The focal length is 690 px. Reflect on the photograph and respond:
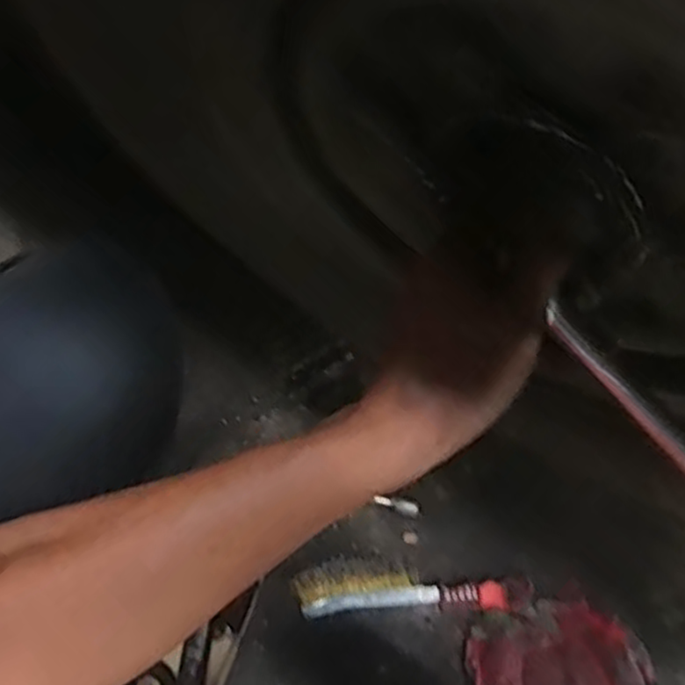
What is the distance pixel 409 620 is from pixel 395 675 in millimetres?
54

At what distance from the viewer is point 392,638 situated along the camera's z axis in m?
0.72

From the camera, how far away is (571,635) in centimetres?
71.7

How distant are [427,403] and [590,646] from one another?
552 mm

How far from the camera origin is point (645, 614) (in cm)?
73.6

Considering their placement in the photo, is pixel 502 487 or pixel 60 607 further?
pixel 502 487

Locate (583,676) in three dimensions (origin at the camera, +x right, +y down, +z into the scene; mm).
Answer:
(236, 326, 706)

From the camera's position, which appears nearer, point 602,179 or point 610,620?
point 602,179

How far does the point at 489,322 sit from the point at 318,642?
53.8 cm

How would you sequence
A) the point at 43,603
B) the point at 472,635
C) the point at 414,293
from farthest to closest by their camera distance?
the point at 472,635
the point at 414,293
the point at 43,603

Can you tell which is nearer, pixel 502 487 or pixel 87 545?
pixel 87 545

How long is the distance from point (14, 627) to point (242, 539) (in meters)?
0.09

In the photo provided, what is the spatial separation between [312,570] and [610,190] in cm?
51.0

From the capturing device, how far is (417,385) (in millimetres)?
291

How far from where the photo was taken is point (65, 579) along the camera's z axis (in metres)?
0.28

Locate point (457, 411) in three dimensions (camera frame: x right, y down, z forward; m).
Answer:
(0.048, 0.028, 0.291)

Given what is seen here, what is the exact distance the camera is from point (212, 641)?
0.70 meters

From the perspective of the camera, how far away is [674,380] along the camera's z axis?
460 mm

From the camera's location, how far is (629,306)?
0.46 meters

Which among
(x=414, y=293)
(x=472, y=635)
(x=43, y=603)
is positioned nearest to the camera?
(x=43, y=603)

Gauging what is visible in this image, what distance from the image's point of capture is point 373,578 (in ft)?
2.34

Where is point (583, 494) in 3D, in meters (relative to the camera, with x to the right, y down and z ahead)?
(0.245, 0.154, 0.720)

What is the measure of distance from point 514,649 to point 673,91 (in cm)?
58.6
